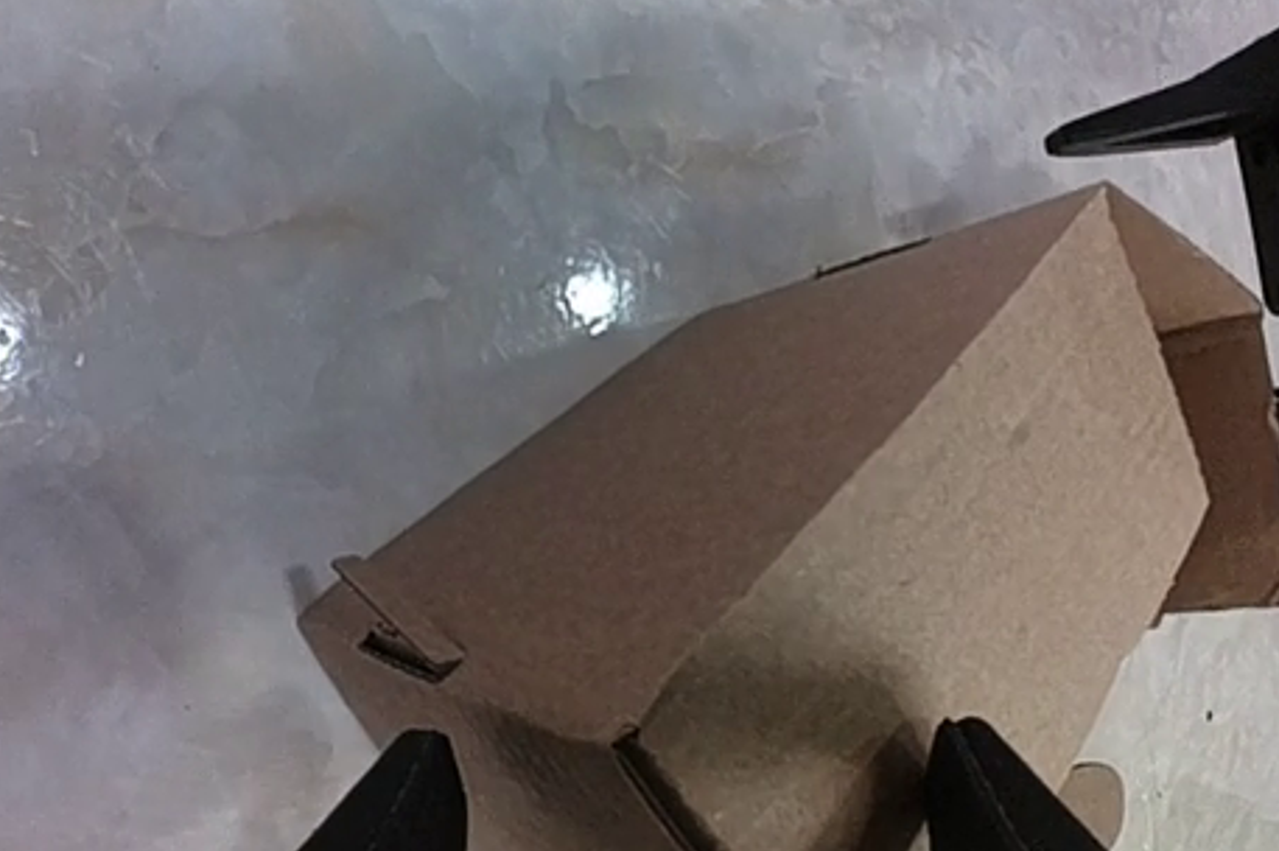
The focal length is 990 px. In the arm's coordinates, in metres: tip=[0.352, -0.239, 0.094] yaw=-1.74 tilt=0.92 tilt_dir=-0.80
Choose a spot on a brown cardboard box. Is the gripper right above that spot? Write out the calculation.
Brown cardboard box: pixel (902, 491)
Where the gripper would land: (689, 771)
Error right in the picture ≈ 0.020 m
Error up in the picture ≈ 0.029 m
Picture right, in the arm's axes = (cos(yaw), sin(yaw)) = (cos(-1.74), sin(-1.74)) = (-0.168, -0.986)
Picture up, in the arm's axes = (-sin(yaw), cos(yaw)) = (0.986, -0.168)
Move = error right × picture right + error up × picture up = 0.020 × (-0.168, -0.986) + 0.029 × (0.986, -0.168) = (0.025, -0.025) m
New position = tip + move = (0.352, -0.239) + (0.025, -0.025) = (0.377, -0.264) m
Distance to move = √(0.025² + (-0.025)²) = 0.035 m
Lined up (within 0.02 m)? 0.035 ≥ 0.02, so no
